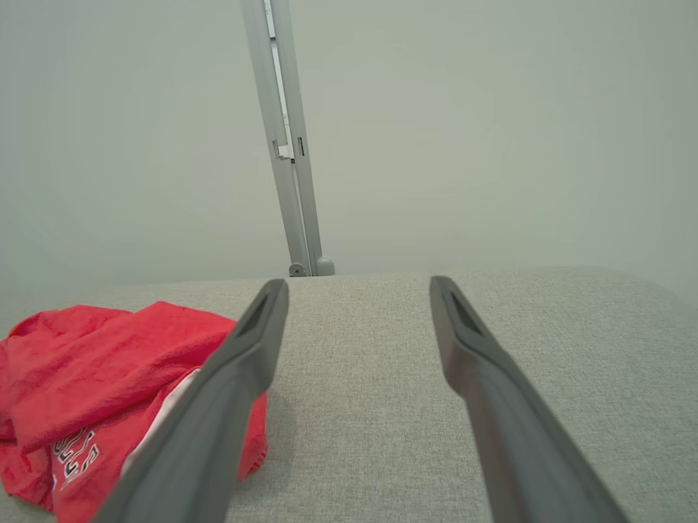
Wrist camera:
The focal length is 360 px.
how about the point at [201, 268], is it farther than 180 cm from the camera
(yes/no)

No.

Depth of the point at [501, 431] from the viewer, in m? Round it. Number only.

0.06

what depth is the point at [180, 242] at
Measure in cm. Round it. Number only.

79

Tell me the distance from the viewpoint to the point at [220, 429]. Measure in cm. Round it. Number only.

7

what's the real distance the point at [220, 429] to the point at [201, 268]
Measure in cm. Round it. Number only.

82

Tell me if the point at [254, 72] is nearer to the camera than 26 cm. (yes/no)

No.

